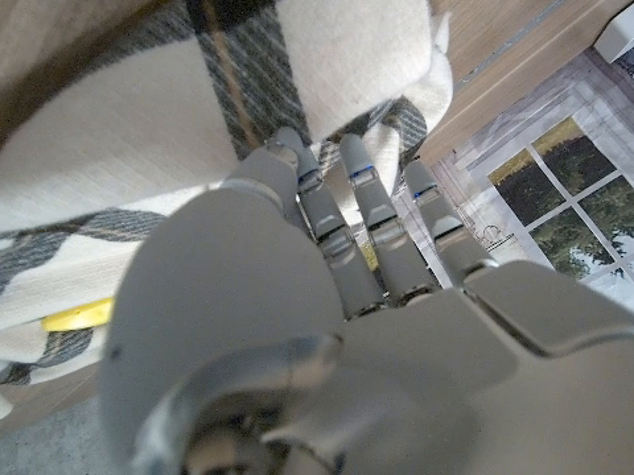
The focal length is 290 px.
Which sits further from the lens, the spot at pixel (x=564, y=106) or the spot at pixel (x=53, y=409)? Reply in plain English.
Given the spot at pixel (x=53, y=409) and the spot at pixel (x=564, y=106), the farther one from the lens is the spot at pixel (x=53, y=409).
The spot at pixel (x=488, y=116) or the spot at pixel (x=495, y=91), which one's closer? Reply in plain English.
Between the spot at pixel (x=495, y=91) and the spot at pixel (x=488, y=116), the one closer to the camera is the spot at pixel (x=495, y=91).
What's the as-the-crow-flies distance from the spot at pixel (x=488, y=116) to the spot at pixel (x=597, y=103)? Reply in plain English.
In the real scene, the spot at pixel (x=488, y=116) and the spot at pixel (x=597, y=103) are separated by 190 millimetres, point to point.
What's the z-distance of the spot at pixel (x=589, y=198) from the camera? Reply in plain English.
From where the picture was taken, the spot at pixel (x=589, y=198) is about 499 millimetres away.
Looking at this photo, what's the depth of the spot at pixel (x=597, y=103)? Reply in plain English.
The z-distance from the camera to the spot at pixel (x=597, y=103) is 503 millimetres.
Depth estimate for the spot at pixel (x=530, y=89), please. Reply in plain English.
From where the picture was taken, the spot at pixel (x=530, y=89) is about 533 millimetres away.
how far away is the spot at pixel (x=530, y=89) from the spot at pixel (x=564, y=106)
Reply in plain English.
The distance separating the spot at pixel (x=564, y=106) and the spot at pixel (x=530, y=89) is roughly 70 millimetres.
